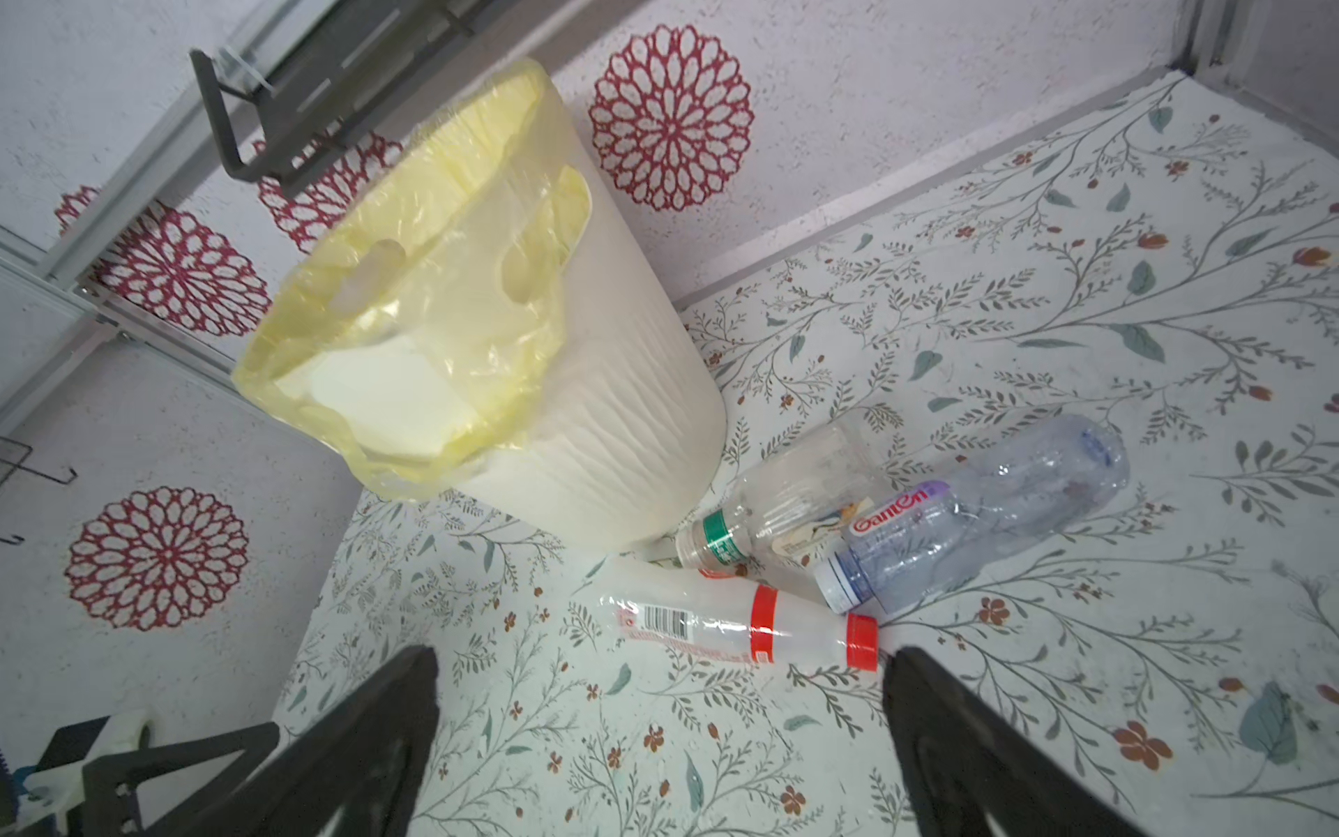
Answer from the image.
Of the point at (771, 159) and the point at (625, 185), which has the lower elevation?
the point at (771, 159)
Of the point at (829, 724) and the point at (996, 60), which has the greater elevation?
the point at (996, 60)
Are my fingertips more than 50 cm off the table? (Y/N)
N
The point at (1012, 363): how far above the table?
0.0 cm
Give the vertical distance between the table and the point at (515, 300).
25.8 cm
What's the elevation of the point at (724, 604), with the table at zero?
5.1 cm
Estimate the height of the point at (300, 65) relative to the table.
38.4 cm
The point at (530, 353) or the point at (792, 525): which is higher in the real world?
the point at (530, 353)
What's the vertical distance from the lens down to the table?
35.6 cm
